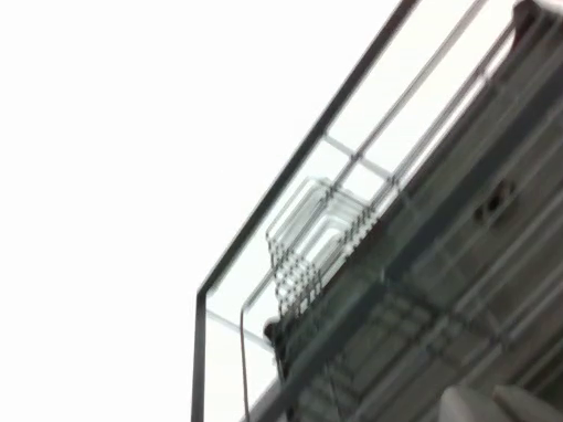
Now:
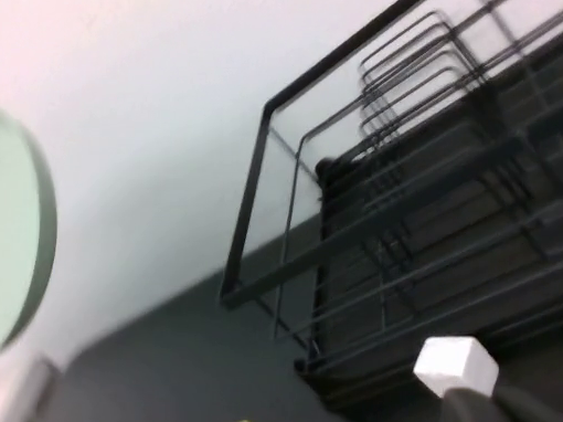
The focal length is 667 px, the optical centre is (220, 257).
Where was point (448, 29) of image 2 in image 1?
[328, 187]
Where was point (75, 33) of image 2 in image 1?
[11, 284]
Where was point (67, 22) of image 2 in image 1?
[2, 277]
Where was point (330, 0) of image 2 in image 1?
[222, 191]
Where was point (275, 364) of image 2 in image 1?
out of view
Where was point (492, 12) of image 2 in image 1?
[361, 160]
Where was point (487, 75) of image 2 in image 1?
[376, 212]
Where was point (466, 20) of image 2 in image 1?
[342, 174]
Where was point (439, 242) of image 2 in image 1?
[379, 376]
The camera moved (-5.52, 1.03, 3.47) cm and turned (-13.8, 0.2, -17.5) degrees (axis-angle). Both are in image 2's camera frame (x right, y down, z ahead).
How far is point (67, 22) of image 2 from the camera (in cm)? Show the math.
Same point in image 1: (2, 277)
Lens distortion: small
Without the rotation = (2, 277) rotated by (13.8, -0.2, 17.5) degrees = (21, 46)
Shift in x = 21 − 67 = -46 px
Pixels from centre = 21 − 220 = -199 px
Depth = (focal length × move right − pixels from centre × move ahead) / shift = (667 × (-5.52) − (-199) × 3.47) / (-46) = (-3681.84 − (-690.53)) / (-46) = -2991.31 / (-46) = 65.0 cm
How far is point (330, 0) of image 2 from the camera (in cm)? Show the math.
Same point in image 1: (222, 191)
Lens distortion: small
Without the rotation = (222, 191) rotated by (13.8, -0.2, 17.5) degrees = (266, 28)
Shift in x = 266 − 330 = -64 px
Pixels from centre = 266 − 220 = 46 px
Depth = (focal length × move right − pixels from centre × move ahead) / shift = (667 × (-5.52) − 46 × 3.47) / (-64) = (-3681.84 − 159.62) / (-64) = -3841.46 / (-64) = 60.0 cm
